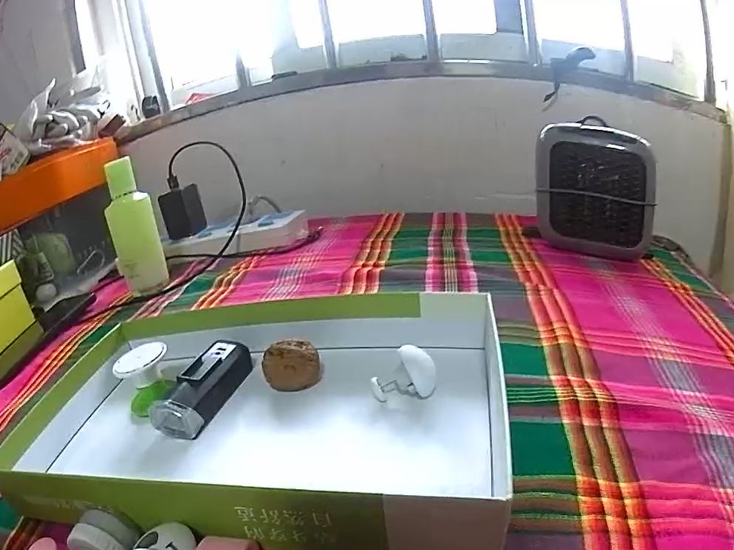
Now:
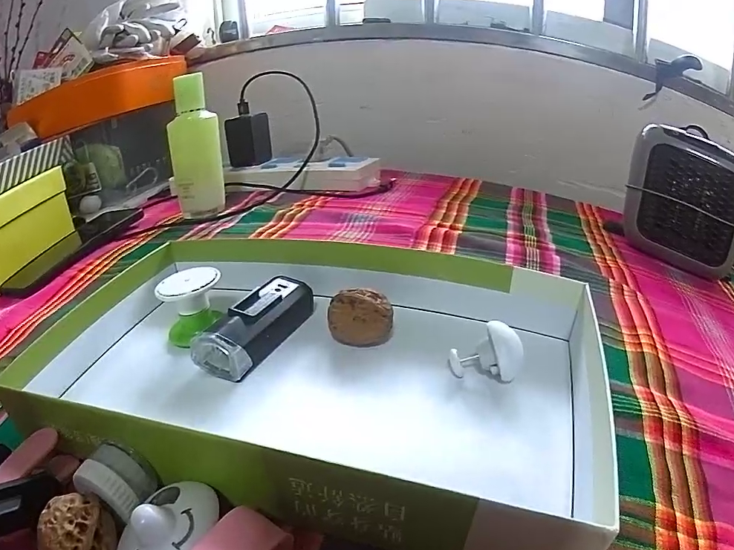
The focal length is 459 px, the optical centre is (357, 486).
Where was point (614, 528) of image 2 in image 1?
[508, 498]
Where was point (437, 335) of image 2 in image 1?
[361, 367]
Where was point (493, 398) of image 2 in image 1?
[414, 413]
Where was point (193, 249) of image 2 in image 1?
[142, 327]
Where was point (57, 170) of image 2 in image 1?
[11, 264]
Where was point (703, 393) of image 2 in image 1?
[622, 368]
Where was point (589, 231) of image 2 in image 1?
[508, 241]
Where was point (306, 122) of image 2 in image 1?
[232, 186]
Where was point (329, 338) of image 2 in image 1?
[267, 387]
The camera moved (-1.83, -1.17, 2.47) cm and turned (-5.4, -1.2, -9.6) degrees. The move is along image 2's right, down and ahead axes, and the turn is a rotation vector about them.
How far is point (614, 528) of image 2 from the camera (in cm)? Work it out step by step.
Match in image 1: (508, 498)
Lens distortion: too large to triangulate
Depth ≈ 10.0 cm
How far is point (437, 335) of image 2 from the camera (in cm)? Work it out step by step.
Match in image 1: (361, 367)
Lens distortion: too large to triangulate
Depth ≈ 21.3 cm
